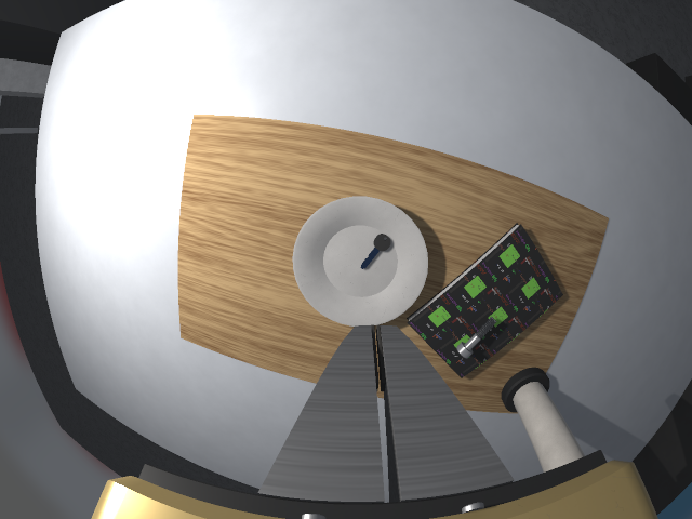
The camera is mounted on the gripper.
1. In the wrist camera image, what side-to-side and up-down translation aligns the tool tip with the bolt at pixel (477, 335)? Tell me briefly.
16.0 cm right and 16.9 cm down, then it's aligned.
2. Pixel (479, 271), left of the hand or right of it? Tell me briefly.
Right, as far as I can tell.
3. Relative to the fingertips, is the plate at pixel (343, 256) or the book at pixel (484, 294) nearer? Answer in a sentence.
The plate, it's closer.
4. fingertips—pixel (502, 51) distance? Tell me briefly.
Approximately 39.3 cm.
5. To get pixel (447, 4) straight ahead of the gripper, up or down in its camera view? Answer in a sentence.
Shift up, then it points at pixel (447, 4).
6. Could you estimate how far the key at pixel (377, 248) is from the fingertips of the gripper? Answer in a sentence.
It's 24.0 cm.
7. Side offset from my fingertips to pixel (447, 4)? Tell me briefly.
For pixel (447, 4): 11.6 cm right.
